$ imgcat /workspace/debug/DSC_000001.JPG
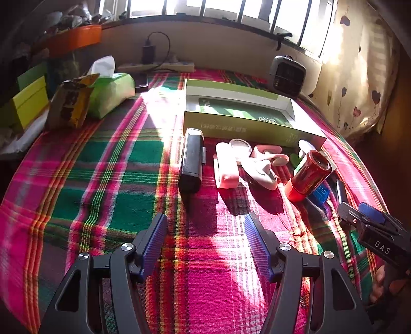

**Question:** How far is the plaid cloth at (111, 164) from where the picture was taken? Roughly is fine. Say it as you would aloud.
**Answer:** One hundred fifty-two millimetres.

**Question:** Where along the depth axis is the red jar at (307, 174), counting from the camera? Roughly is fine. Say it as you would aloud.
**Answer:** One hundred twenty-eight millimetres.

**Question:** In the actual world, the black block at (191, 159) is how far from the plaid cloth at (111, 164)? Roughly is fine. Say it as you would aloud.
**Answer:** Ninety-four millimetres.

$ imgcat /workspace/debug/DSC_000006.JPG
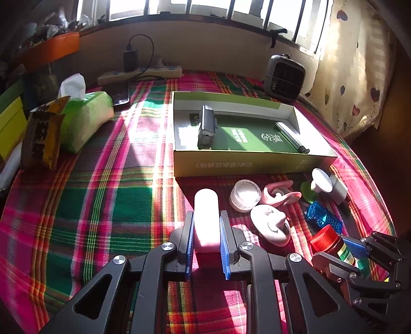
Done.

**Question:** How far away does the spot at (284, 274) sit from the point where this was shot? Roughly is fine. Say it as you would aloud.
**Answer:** Sixty-one millimetres.

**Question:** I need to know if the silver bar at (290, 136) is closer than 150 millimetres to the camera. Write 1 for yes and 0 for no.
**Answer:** 0

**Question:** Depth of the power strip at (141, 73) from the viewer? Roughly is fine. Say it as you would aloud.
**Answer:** Three hundred forty-six millimetres.

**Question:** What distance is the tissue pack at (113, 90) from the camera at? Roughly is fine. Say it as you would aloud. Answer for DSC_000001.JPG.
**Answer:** Two hundred one millimetres.

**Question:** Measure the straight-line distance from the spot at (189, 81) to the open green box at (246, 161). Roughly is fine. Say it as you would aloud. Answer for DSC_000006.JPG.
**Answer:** Three hundred twenty-one millimetres.

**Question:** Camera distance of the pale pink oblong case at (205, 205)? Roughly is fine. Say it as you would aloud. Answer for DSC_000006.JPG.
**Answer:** One hundred twenty millimetres.

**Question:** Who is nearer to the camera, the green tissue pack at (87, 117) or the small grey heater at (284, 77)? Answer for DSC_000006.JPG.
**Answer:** The green tissue pack.

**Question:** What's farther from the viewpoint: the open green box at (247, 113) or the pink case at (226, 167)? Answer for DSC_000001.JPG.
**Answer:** The open green box.

